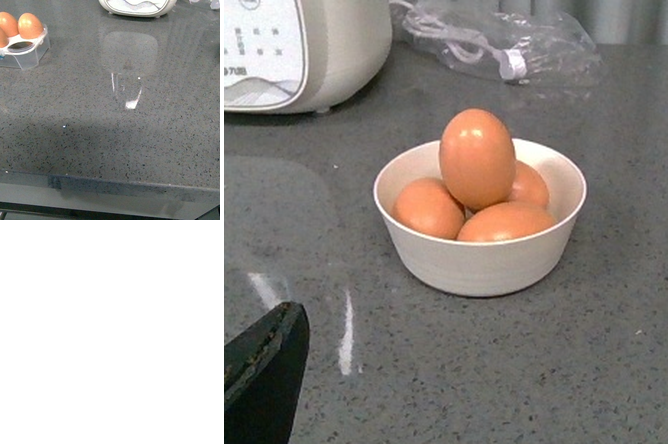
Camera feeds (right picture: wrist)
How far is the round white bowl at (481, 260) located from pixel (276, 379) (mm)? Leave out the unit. 200
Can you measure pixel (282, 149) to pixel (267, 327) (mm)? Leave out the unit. 403
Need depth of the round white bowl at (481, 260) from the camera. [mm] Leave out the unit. 286
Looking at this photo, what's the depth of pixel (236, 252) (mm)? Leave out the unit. 360
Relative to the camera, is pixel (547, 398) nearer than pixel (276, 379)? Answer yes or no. no
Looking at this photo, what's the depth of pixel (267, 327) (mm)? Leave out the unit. 91
